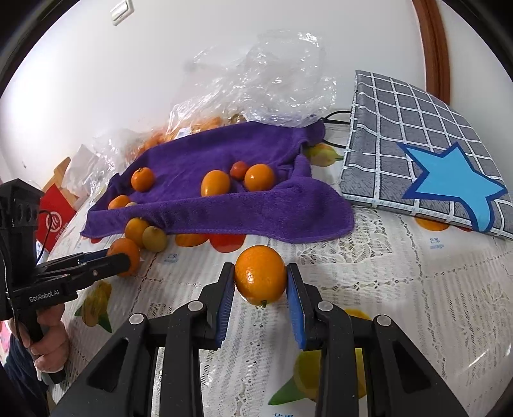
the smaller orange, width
About 31 mm.

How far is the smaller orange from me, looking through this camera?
Somewhere near 104 mm.

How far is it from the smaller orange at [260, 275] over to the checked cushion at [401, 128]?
~273 mm

